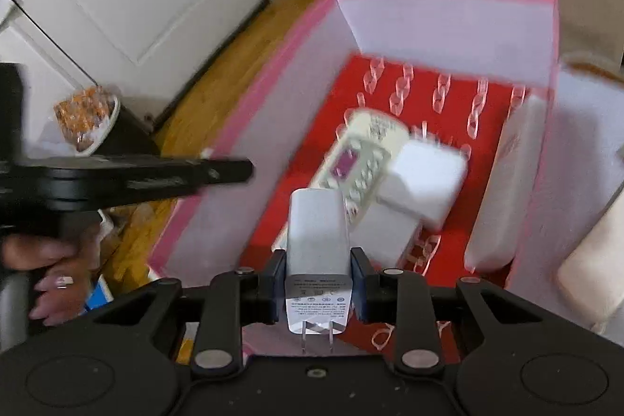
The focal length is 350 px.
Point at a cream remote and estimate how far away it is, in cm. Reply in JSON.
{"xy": [353, 167], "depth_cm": 28.3}
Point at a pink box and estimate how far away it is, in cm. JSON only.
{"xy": [498, 29], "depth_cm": 24.0}
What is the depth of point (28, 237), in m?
0.14
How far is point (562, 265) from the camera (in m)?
0.19
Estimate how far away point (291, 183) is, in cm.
30.3
